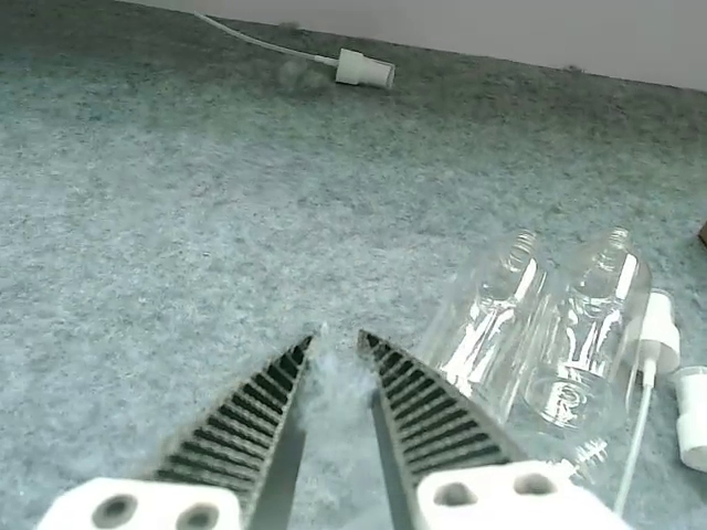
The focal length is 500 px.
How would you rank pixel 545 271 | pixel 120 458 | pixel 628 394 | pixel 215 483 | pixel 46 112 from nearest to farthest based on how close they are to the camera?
pixel 215 483, pixel 120 458, pixel 628 394, pixel 545 271, pixel 46 112

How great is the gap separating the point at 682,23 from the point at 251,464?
1.599 feet

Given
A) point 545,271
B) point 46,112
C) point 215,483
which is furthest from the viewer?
point 46,112

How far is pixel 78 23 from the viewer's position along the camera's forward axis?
1.211 ft

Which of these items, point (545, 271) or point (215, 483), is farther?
point (545, 271)

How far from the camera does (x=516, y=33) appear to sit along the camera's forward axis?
0.414m

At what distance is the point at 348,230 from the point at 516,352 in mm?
106

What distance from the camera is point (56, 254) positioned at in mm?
234

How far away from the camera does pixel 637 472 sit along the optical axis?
0.672 feet

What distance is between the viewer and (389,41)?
419 mm

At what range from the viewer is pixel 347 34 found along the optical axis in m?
0.415

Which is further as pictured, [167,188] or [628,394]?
[167,188]

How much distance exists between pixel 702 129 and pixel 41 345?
0.469 meters

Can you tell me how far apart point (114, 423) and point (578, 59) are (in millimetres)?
440

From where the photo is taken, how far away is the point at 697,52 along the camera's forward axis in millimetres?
422

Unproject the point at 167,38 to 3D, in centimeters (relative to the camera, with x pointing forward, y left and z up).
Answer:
(37.3, 13.9, 16.8)

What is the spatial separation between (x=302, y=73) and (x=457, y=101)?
117 millimetres

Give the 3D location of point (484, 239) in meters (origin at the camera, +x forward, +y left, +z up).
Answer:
(0.281, -0.074, 0.014)

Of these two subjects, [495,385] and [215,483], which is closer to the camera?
[215,483]

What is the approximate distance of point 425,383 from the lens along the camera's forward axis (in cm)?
10.7

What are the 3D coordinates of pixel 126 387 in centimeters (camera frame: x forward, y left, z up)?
(19.8, 9.0, -4.9)

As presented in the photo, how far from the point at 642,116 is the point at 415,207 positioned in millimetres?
235

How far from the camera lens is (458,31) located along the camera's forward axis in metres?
0.412
